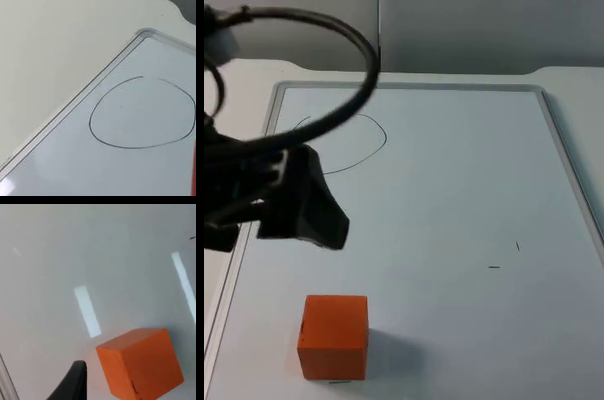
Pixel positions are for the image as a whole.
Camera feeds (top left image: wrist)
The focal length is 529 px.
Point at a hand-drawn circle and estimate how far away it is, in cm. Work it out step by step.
Position in the image: (141, 112)
Endpoints: (92, 112), (195, 112)
Apparent span = 195 - 92 = 103 px
True span ≈ 13.0 cm
Depth = focal length × true span / apparent span = 529 × 13.0 / 103 = 66.8 cm
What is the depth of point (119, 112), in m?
0.675
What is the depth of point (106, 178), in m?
0.609
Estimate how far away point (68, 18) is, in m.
0.818
